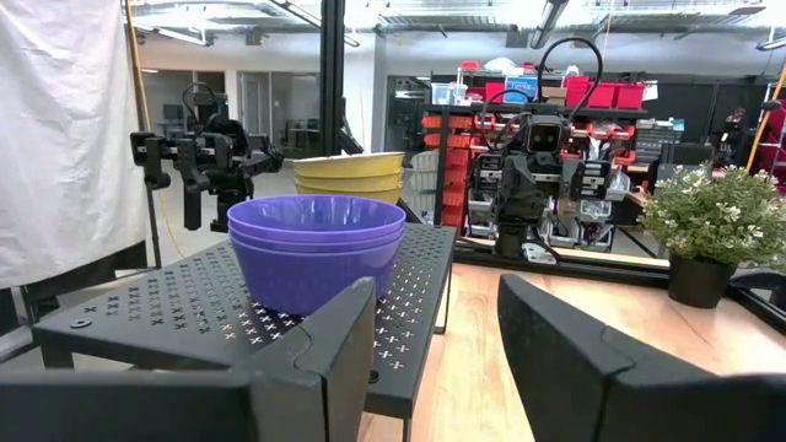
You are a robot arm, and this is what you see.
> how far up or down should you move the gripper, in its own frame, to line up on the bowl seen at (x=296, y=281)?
It's 0.06 metres down.
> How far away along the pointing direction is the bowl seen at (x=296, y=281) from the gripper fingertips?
That'd be 0.12 metres.
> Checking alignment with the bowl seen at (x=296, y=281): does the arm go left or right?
I'd say left.
